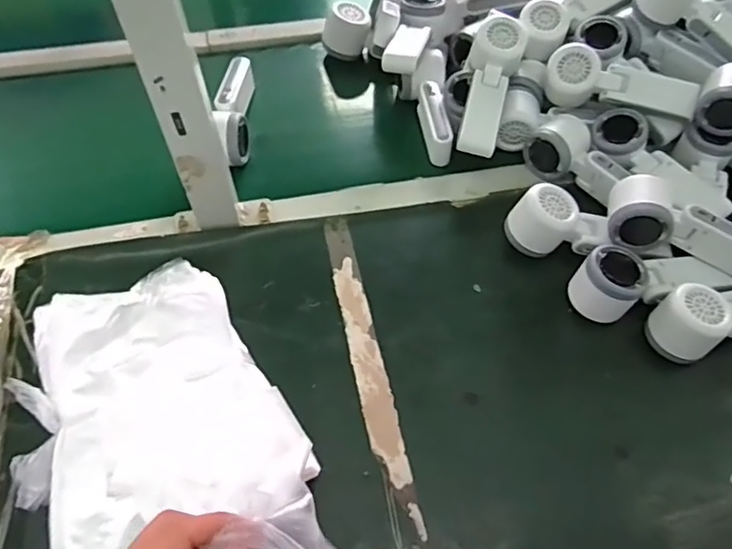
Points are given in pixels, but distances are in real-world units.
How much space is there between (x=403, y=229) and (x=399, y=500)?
0.899ft

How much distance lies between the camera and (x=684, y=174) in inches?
23.31

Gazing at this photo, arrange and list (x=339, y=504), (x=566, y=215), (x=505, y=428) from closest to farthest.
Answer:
(x=339, y=504) < (x=505, y=428) < (x=566, y=215)

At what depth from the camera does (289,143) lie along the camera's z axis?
2.988ft

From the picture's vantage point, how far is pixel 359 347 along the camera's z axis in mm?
527

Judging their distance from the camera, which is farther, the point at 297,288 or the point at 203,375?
the point at 297,288

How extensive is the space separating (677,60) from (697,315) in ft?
1.139

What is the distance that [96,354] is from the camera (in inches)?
17.99

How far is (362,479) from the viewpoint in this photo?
45.7 cm

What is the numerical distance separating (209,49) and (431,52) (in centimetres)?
31.5

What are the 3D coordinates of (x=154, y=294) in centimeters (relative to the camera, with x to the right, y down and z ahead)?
(-17.9, 1.8, 49.7)

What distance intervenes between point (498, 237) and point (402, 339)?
0.169 m

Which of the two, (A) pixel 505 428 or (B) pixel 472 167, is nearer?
(A) pixel 505 428

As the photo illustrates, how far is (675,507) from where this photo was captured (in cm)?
44.2

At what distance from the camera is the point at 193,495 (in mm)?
400

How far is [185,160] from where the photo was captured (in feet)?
1.722

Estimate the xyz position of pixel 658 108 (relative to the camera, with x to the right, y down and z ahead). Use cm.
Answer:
(32.2, -18.3, 62.4)

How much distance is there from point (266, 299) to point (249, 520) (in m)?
0.274

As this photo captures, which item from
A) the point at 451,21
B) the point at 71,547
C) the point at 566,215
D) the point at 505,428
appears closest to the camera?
the point at 71,547

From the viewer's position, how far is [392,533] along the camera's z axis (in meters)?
0.431

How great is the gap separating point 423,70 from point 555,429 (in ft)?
1.486

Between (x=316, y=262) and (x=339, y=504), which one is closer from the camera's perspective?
(x=339, y=504)

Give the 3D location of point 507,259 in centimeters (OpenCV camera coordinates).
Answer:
(14.7, -1.5, 59.0)
